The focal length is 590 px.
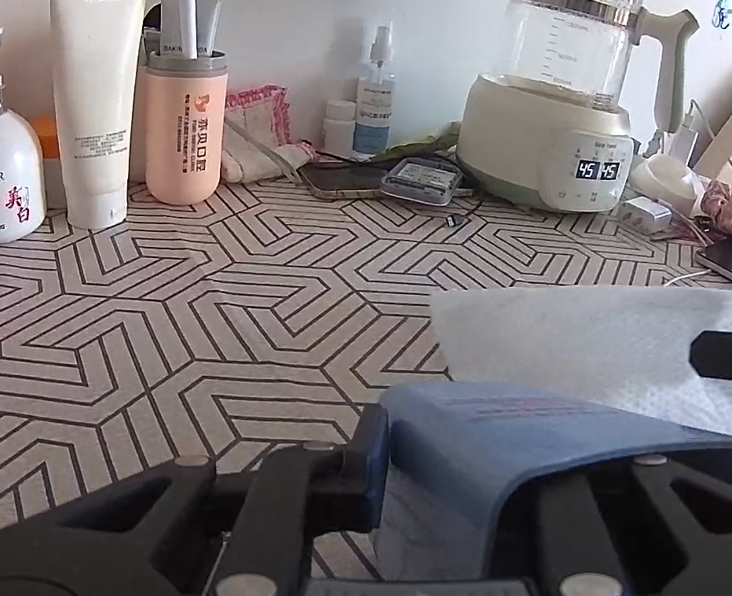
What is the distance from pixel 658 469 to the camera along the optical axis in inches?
3.46

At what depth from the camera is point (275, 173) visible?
0.508m

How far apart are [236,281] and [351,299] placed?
0.071m

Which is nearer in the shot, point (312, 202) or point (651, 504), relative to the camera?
point (651, 504)

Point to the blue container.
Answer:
(487,426)

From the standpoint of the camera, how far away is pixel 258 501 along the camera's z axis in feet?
0.266

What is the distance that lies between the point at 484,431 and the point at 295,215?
0.360 metres

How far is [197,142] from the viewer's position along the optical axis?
0.409 meters

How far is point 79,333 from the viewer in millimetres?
285

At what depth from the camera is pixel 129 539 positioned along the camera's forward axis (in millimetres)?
67

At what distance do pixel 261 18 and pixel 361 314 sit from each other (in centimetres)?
32.4

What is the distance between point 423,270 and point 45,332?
0.244 metres

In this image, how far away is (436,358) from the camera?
0.309m

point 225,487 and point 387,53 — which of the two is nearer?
point 225,487

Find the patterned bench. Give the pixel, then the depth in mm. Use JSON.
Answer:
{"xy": [94, 347], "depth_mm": 277}

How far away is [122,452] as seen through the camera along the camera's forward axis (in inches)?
8.73

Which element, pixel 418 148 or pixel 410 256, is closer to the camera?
pixel 410 256

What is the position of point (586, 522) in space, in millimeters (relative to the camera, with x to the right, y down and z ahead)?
(30, 31, 73)

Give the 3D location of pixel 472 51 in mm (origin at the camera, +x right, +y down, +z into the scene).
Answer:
(119, -283, 627)
